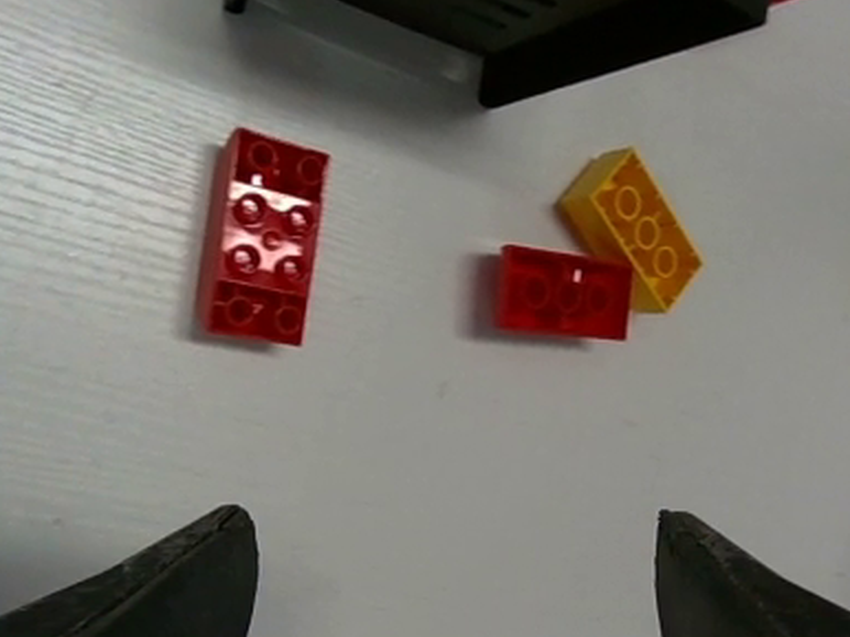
### Tapping the orange-yellow brick at x=615, y=208 on its right edge sends it which way, toward the centre or away from the centre of the image?
toward the centre

### If the image were rotated by two quarter turns, would the orange-yellow brick at x=615, y=208 sit on the right or left?
left

